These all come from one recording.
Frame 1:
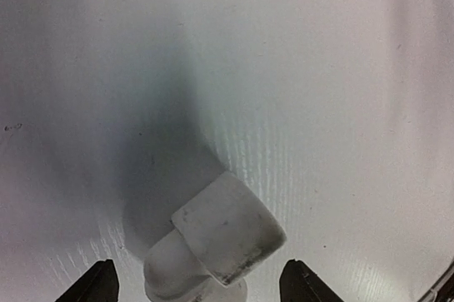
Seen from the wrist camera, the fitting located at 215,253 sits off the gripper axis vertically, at 1.2 centimetres up.
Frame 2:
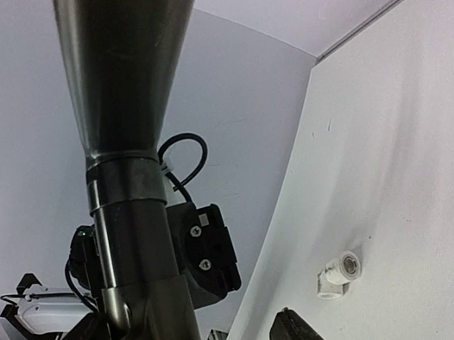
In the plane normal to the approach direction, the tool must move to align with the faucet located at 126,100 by 1.7 centimetres left and 7.4 centimetres up.
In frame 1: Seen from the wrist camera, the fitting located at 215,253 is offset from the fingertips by 0.4 centimetres right.
